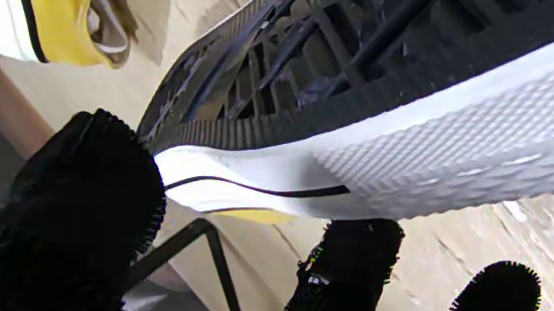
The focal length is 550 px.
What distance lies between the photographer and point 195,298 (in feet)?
1.748

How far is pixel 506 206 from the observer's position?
0.598ft

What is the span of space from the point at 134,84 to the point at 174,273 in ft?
0.802

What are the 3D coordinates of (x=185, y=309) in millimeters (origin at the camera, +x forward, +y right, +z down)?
(528, -82, 144)

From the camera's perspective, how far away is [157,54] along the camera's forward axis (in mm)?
305

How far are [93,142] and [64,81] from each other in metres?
0.389

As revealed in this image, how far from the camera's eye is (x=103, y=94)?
15.69 inches

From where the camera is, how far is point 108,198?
77 mm

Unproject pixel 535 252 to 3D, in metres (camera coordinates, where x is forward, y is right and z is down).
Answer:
(0.183, 0.091, 0.034)

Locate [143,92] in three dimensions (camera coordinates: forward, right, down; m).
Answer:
(0.348, -0.078, -0.038)

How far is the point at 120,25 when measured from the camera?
0.299 metres

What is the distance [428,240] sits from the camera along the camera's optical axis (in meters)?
0.226

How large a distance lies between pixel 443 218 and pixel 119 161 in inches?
6.24

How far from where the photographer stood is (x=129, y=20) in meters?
0.306

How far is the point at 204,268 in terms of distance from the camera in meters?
0.467
